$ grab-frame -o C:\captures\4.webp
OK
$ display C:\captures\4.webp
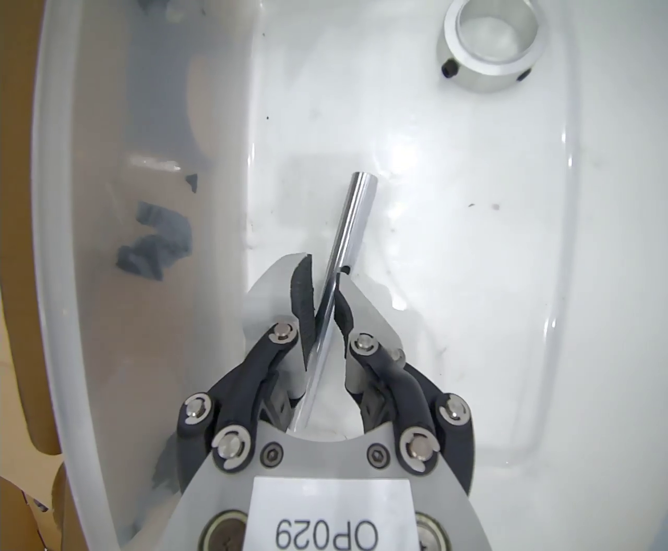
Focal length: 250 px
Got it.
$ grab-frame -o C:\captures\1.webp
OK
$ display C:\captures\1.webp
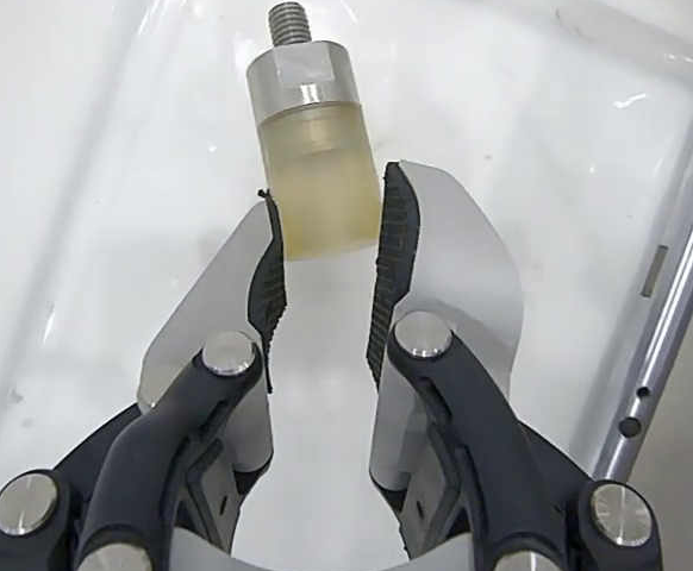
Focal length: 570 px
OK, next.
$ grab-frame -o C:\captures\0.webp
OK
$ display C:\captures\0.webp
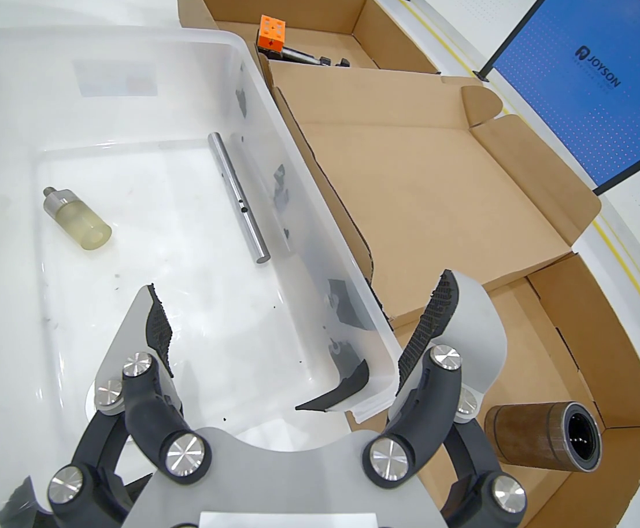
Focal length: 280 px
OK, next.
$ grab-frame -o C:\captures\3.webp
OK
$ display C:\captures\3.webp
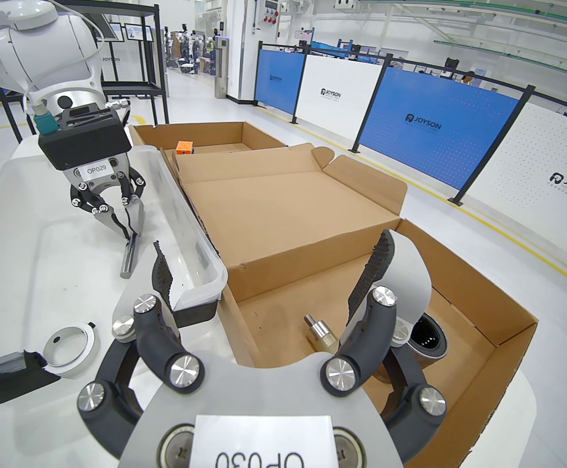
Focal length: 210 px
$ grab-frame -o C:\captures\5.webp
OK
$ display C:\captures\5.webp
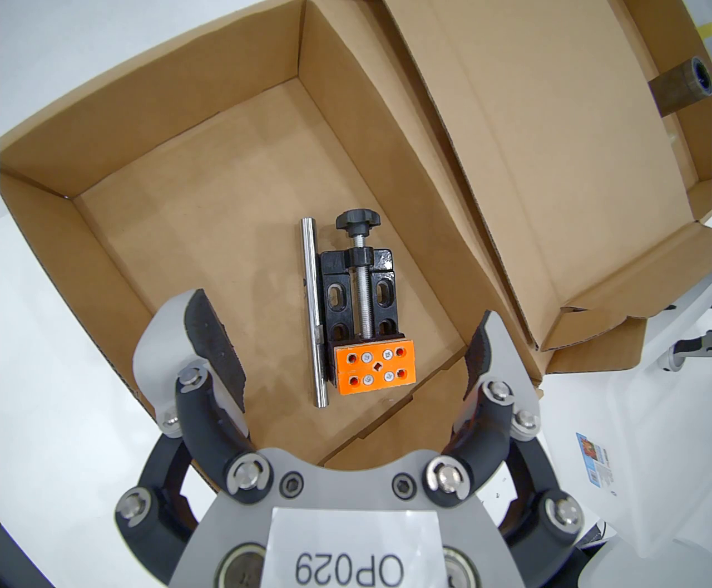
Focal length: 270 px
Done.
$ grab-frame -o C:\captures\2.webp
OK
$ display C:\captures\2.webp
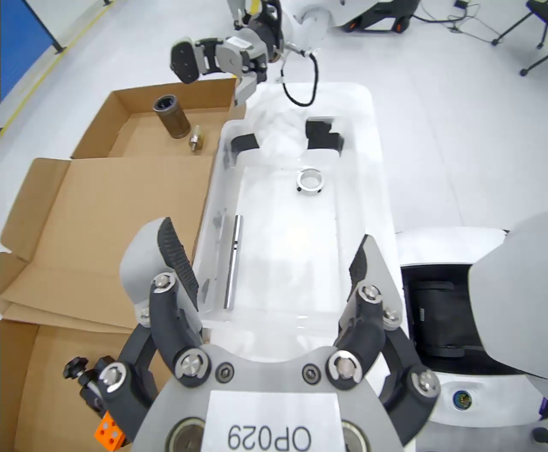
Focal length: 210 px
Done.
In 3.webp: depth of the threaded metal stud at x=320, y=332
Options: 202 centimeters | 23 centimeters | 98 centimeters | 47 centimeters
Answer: 23 centimeters
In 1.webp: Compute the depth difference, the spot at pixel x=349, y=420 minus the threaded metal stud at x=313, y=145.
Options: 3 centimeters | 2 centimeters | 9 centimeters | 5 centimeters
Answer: 5 centimeters
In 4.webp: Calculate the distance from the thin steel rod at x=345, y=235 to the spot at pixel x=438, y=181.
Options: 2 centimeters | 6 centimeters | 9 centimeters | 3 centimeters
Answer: 6 centimeters
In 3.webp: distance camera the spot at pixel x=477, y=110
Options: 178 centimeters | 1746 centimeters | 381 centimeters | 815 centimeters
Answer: 178 centimeters
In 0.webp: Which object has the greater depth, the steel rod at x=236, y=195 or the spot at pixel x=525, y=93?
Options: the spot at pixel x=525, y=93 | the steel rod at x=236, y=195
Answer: the spot at pixel x=525, y=93
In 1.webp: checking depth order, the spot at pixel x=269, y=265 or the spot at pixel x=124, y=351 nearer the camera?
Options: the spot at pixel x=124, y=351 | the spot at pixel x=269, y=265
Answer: the spot at pixel x=269, y=265
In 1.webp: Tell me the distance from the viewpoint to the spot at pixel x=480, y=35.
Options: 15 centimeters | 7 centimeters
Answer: 15 centimeters
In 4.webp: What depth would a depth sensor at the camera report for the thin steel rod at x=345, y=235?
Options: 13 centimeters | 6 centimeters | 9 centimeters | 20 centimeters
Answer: 13 centimeters
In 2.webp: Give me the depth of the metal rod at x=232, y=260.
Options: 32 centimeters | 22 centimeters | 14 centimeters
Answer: 32 centimeters
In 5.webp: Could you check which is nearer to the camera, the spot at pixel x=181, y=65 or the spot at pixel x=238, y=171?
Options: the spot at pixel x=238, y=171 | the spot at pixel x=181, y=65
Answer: the spot at pixel x=181, y=65
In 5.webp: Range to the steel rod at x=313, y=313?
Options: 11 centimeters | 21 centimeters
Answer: 21 centimeters
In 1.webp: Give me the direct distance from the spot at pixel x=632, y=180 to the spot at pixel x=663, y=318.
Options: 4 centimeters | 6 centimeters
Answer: 4 centimeters
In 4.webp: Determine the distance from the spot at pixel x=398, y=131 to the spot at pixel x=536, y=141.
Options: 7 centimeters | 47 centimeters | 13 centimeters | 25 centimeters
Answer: 7 centimeters
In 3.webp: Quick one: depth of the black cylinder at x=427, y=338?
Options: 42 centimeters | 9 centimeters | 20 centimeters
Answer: 20 centimeters
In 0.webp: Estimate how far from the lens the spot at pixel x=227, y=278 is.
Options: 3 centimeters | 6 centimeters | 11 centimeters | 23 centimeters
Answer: 23 centimeters
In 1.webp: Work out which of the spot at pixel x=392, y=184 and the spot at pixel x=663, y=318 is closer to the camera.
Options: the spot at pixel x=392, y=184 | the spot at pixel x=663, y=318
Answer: the spot at pixel x=392, y=184
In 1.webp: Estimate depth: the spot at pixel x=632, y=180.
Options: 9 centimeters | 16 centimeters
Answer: 16 centimeters
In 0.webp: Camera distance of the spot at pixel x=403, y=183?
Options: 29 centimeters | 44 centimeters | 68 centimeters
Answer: 29 centimeters
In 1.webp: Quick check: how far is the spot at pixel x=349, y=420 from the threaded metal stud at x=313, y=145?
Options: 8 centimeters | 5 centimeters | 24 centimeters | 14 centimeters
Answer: 8 centimeters
